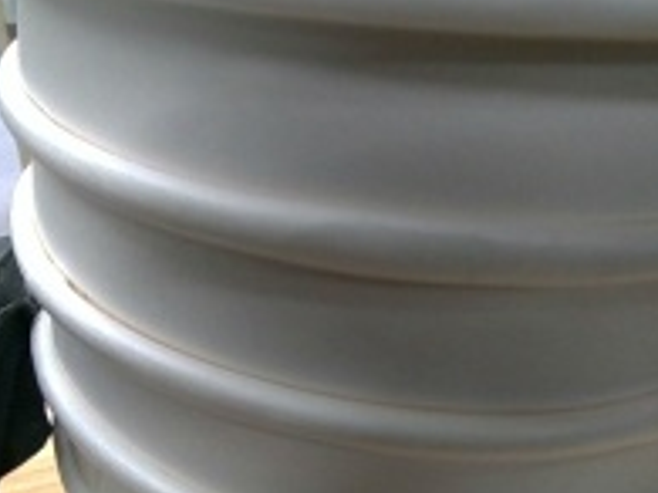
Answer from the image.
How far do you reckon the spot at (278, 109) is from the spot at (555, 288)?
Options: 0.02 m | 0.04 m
0.02 m
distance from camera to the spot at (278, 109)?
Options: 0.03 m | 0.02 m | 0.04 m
0.04 m
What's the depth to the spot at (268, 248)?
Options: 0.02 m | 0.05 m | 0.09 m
0.05 m
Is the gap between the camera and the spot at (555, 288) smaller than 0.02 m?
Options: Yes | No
No
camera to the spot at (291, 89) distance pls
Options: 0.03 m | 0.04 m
0.04 m
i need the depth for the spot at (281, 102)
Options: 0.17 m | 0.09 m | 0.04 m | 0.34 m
0.04 m
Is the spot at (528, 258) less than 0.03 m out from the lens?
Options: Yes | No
No
